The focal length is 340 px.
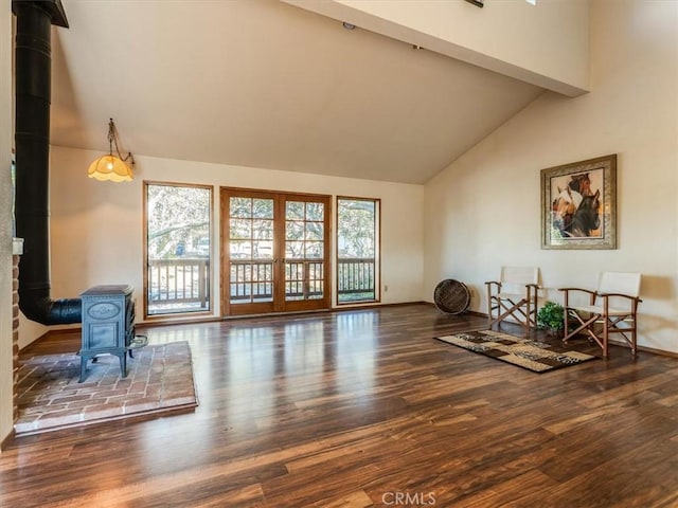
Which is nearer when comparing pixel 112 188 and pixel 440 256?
pixel 112 188

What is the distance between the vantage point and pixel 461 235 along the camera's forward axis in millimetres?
6383

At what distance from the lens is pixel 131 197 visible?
4.99 m

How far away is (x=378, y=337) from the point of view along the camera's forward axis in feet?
14.6

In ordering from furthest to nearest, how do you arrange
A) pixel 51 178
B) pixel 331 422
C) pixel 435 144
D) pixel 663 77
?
pixel 435 144, pixel 51 178, pixel 663 77, pixel 331 422

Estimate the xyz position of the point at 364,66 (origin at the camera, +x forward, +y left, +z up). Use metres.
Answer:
(4.04, -0.31, 2.24)

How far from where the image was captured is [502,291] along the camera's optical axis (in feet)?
18.3

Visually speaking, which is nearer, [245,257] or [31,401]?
[31,401]

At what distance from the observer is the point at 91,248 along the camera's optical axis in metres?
4.80

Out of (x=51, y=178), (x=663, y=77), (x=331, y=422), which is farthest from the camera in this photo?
(x=51, y=178)

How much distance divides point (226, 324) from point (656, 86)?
622 cm

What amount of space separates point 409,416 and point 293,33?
12.3 ft

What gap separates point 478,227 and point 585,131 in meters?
2.08

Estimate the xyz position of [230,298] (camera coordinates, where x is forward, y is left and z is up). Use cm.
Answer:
(564, 181, -75)

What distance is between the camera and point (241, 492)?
5.27ft

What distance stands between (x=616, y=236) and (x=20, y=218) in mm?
5994

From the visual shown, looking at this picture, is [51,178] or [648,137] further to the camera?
[51,178]

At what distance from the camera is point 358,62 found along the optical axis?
3.98 m

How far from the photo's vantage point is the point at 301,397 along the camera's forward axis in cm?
265

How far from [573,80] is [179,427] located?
552cm

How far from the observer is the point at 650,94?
12.6ft

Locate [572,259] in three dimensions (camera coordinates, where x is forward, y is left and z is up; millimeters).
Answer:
(4617, -3186, -79)

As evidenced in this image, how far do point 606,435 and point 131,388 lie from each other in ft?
11.0
